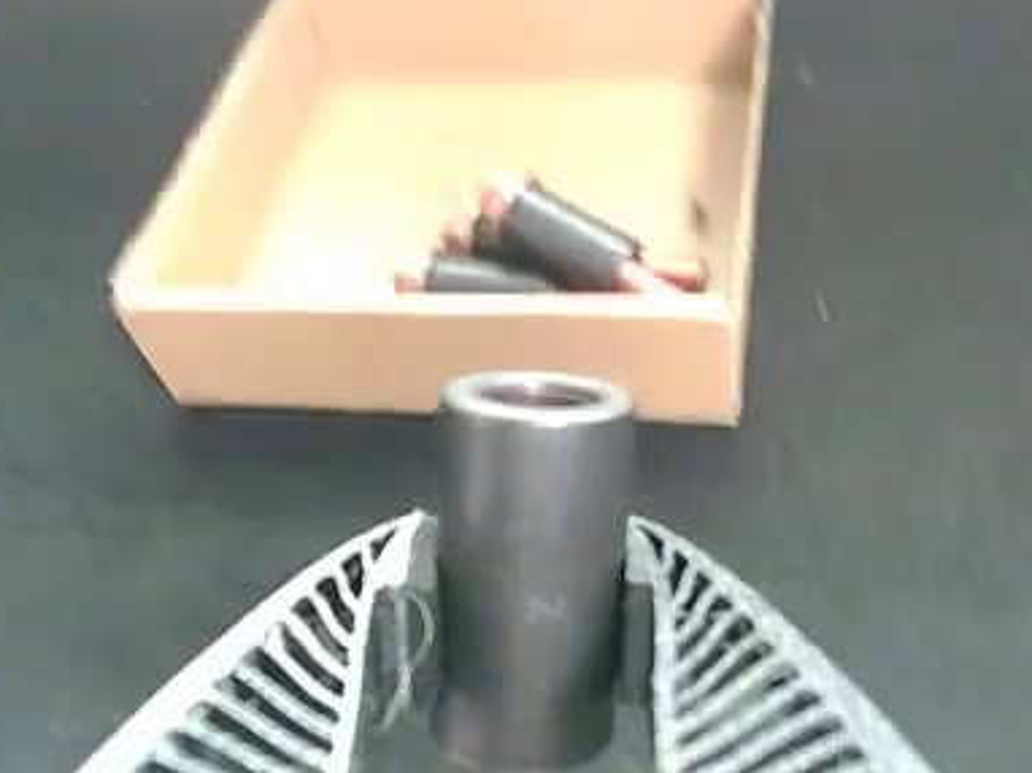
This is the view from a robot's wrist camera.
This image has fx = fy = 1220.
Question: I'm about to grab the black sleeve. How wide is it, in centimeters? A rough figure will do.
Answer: The black sleeve is approximately 2 centimeters in width.

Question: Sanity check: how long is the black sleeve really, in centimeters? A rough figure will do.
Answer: The overall length of the black sleeve works out to 4 centimeters.

